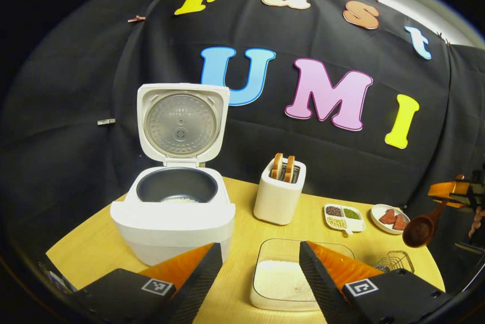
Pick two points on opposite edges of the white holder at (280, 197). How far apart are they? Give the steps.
Actual size ~ 12.1 cm
Opposite edges: (259, 183), (300, 194)
Size in pixels = sqrt((300 - 259)**2 + (194 - 183)**2) = 42 px
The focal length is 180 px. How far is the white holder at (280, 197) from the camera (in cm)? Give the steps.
Depth = focal length * actual size / size in pixels = 180 * 12.1 / 42 = 51.9 cm
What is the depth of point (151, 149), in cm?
43.6
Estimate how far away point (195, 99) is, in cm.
40.2
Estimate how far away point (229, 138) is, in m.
0.78
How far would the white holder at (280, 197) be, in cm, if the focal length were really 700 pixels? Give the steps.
Depth = focal length * actual size / size in pixels = 700 * 12.1 / 42 = 201.7 cm
